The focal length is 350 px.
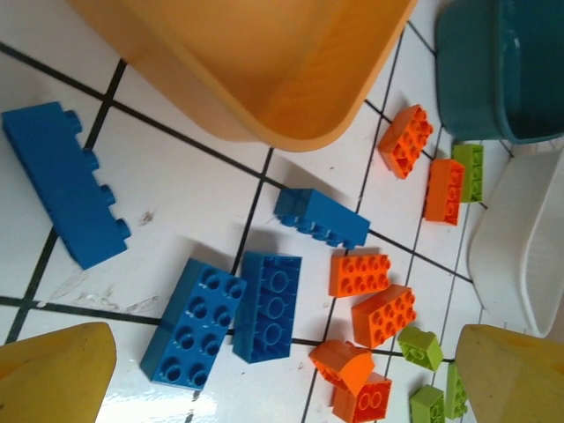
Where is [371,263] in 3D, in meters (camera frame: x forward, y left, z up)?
(0.285, -0.075, -0.041)

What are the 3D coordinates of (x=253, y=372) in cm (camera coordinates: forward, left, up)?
(23.1, 1.8, -10.6)

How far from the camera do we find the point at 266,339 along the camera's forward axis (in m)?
0.21

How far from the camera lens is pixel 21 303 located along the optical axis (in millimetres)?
151

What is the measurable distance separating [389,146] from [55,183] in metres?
0.24

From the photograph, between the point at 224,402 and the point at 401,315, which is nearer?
the point at 224,402

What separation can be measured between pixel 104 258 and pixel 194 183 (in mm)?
70

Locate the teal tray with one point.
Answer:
(502, 70)

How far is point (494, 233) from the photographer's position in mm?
411

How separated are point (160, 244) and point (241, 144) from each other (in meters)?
0.08

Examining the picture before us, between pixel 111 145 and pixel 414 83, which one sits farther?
pixel 414 83

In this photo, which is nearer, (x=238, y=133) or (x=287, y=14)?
(x=238, y=133)

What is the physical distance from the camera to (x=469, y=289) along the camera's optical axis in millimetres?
437

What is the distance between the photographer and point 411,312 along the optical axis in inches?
12.19

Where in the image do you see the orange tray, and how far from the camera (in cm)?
(264,62), 22.2 cm

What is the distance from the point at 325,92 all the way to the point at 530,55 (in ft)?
1.40

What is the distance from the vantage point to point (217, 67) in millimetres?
201

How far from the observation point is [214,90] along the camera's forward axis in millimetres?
131

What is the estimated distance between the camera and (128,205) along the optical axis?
0.18 metres
